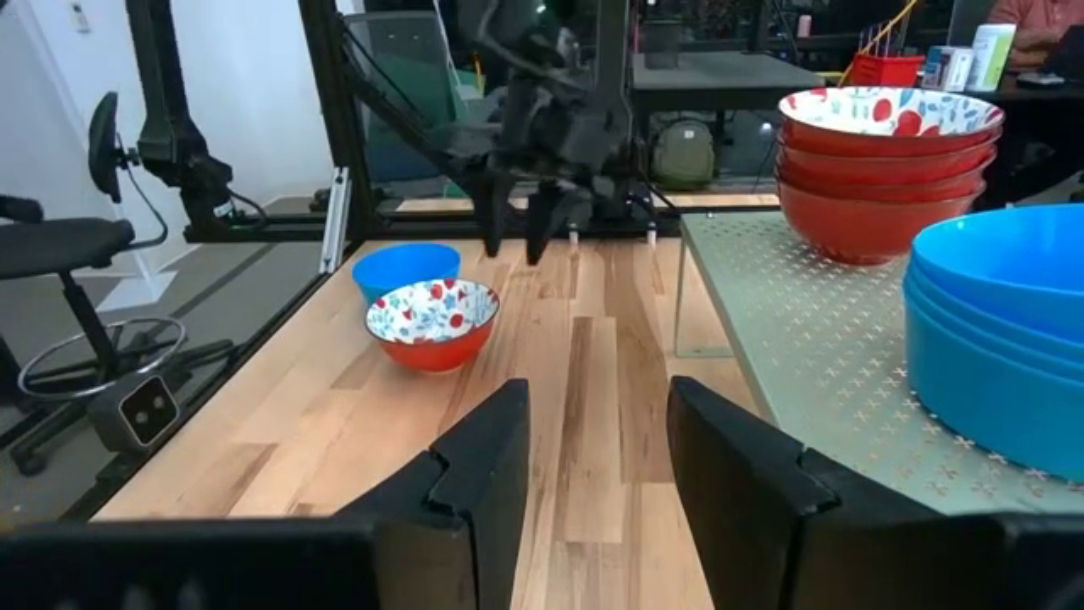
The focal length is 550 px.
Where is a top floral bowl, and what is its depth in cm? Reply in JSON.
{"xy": [431, 319], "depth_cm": 54.8}
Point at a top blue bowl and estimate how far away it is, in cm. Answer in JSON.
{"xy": [1000, 256], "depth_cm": 23.6}
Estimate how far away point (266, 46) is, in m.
3.32
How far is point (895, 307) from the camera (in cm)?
30.7
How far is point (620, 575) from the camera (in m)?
0.32
